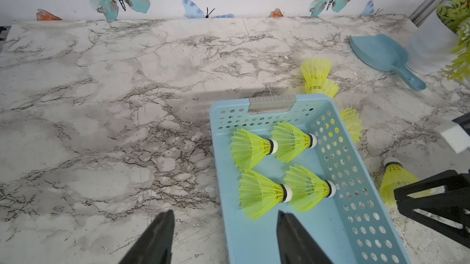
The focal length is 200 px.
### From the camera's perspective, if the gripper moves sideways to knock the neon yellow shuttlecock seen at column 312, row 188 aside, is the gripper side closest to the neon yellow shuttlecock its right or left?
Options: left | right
right

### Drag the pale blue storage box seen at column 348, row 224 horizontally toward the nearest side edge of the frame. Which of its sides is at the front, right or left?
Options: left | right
right

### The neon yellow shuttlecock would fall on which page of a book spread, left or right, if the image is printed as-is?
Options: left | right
right

